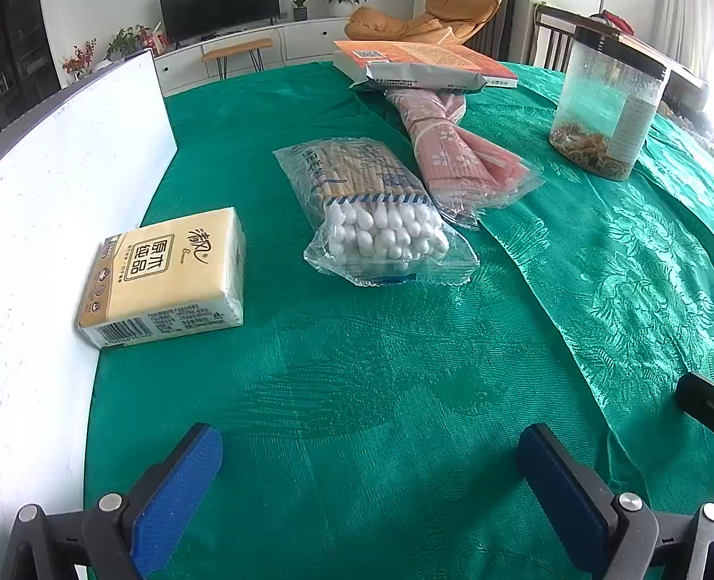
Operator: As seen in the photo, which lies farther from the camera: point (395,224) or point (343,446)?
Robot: point (395,224)
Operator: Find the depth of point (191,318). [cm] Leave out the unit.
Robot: 12.9
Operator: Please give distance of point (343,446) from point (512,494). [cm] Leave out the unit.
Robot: 6.0
